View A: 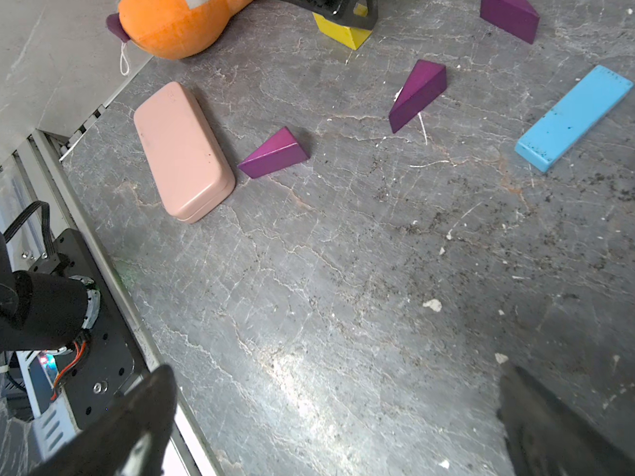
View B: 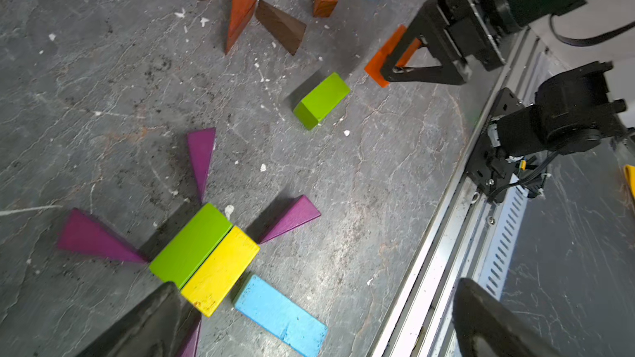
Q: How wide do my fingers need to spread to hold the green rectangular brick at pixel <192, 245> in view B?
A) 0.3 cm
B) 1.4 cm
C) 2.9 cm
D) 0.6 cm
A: C)
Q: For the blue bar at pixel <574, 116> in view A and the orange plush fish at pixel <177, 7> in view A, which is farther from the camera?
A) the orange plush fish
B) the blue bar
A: A)
